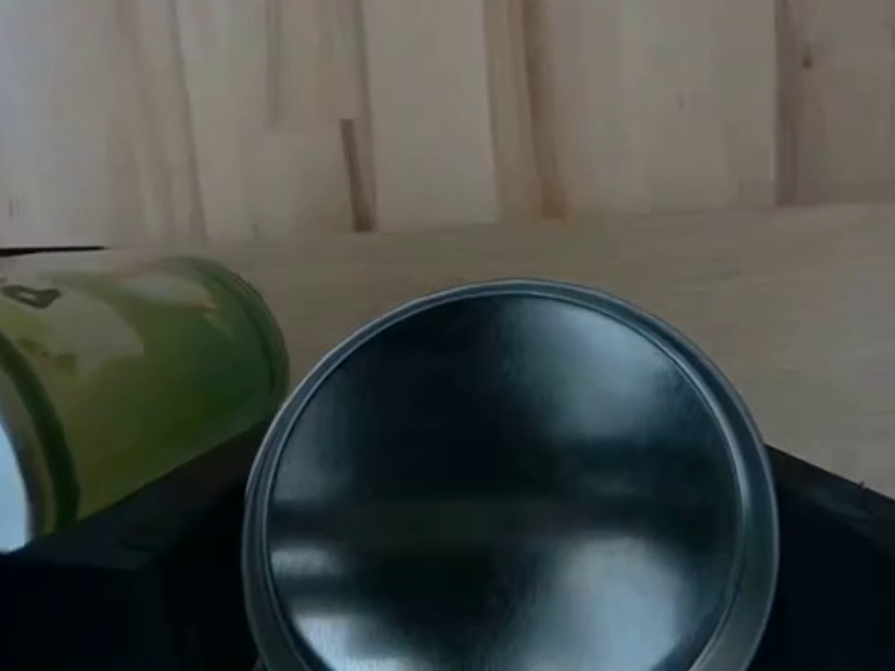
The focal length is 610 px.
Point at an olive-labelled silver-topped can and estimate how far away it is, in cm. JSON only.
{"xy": [513, 511], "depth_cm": 8.0}
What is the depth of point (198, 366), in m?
0.14
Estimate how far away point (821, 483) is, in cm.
7.7
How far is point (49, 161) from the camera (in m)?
0.24
